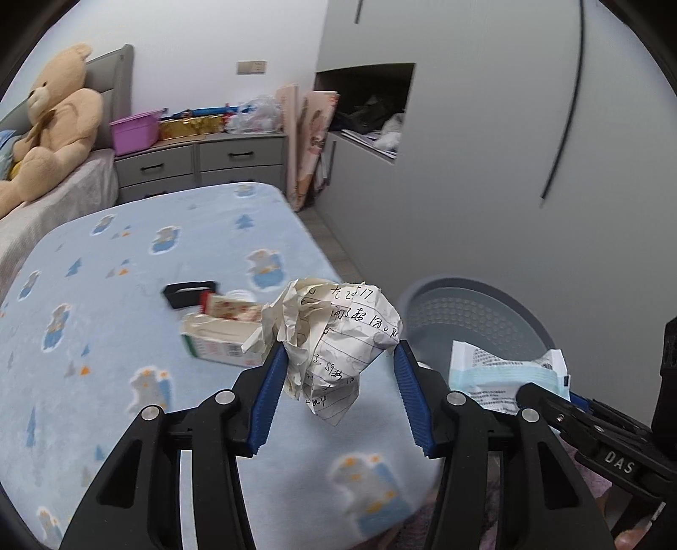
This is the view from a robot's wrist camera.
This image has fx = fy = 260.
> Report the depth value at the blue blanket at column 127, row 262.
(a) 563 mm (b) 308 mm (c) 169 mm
b
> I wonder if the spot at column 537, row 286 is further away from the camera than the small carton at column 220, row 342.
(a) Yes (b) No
a
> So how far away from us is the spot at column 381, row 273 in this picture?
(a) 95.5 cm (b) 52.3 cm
a
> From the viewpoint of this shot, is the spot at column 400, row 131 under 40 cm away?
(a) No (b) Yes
a
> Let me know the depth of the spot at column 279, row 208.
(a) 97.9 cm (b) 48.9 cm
b
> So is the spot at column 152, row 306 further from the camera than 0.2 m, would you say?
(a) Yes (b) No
a
